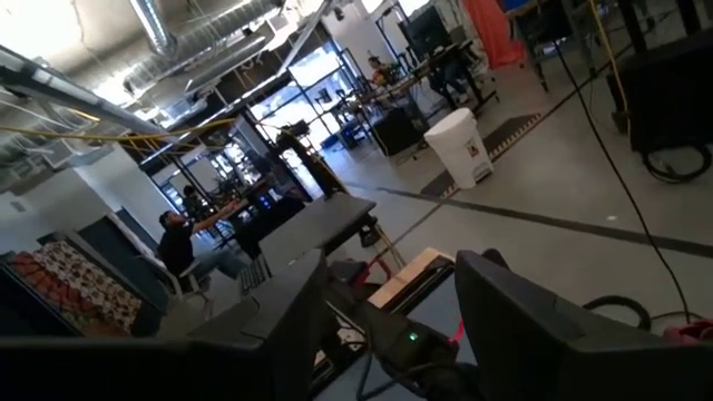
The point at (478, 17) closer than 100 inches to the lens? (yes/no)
no
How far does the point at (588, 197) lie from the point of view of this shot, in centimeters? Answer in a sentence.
The depth of the point at (588, 197) is 221.8 centimeters.
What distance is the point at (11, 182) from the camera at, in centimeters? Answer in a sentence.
The point at (11, 182) sits 424.8 centimeters from the camera.
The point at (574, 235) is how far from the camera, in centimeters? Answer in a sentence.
In this image, the depth of the point at (574, 235) is roughly 201.7 centimeters.
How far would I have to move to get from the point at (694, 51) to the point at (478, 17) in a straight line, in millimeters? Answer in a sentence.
The straight-line distance between the point at (694, 51) and the point at (478, 17) is 4294 millimeters.
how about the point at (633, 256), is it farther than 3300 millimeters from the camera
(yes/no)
no
